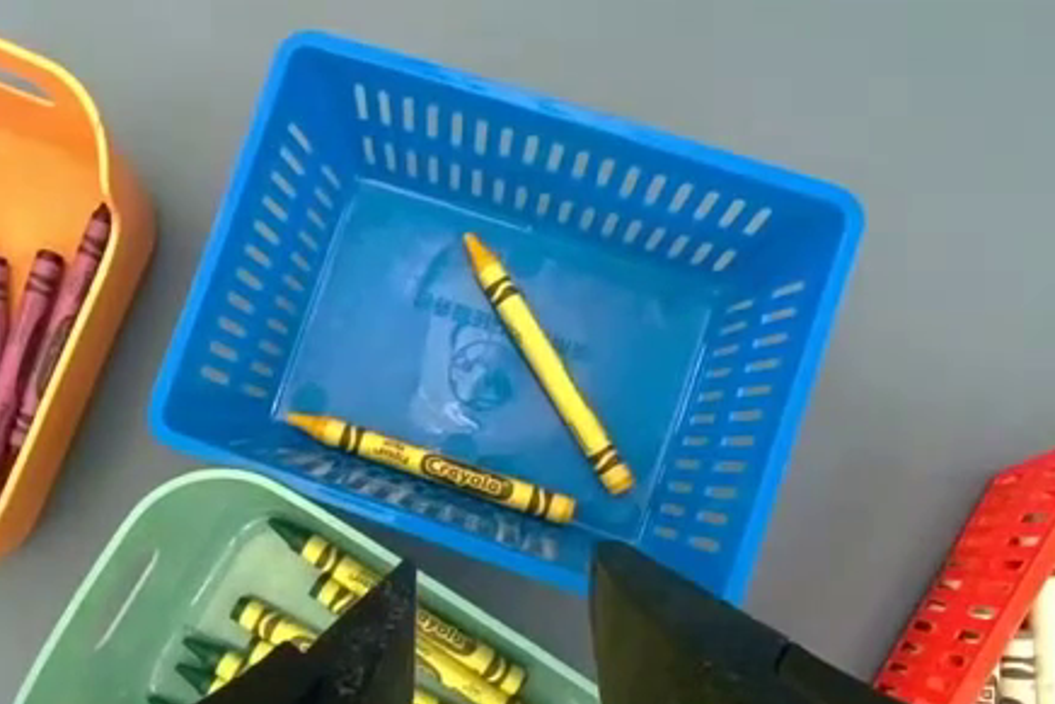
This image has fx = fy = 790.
depth reading for the blue slotted plastic basket: 7.9 inches
the blue slotted plastic basket width across: 5.9 inches
